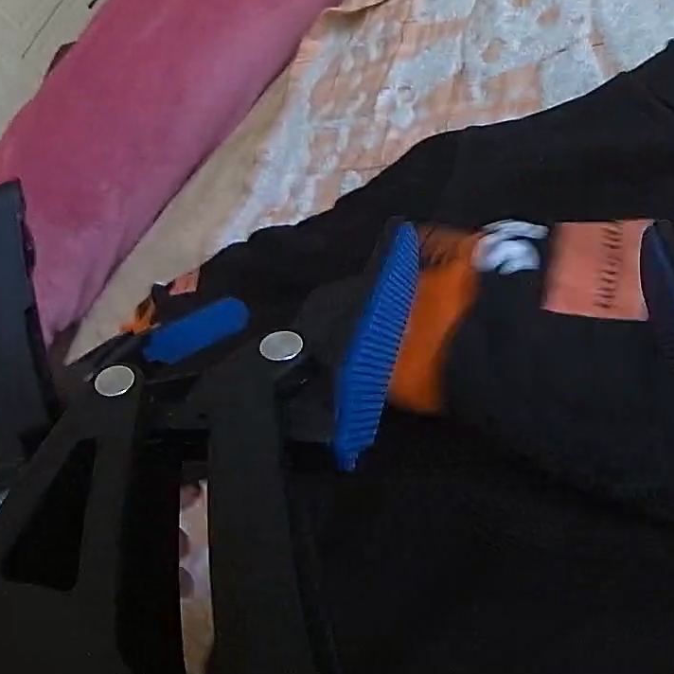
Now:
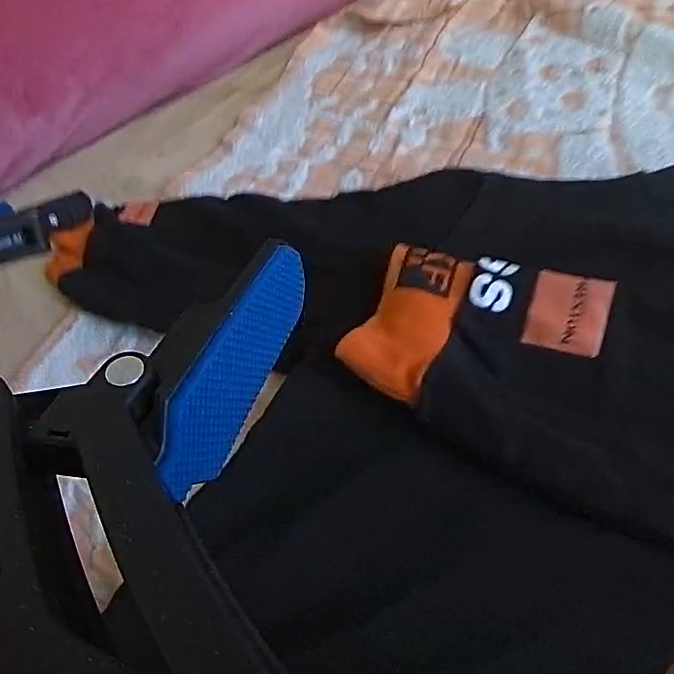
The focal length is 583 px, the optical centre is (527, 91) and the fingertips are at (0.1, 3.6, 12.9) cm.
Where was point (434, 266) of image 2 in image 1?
[436, 246]
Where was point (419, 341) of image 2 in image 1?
[434, 335]
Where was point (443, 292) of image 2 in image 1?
[447, 271]
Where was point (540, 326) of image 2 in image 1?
[571, 290]
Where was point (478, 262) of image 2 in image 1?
[482, 230]
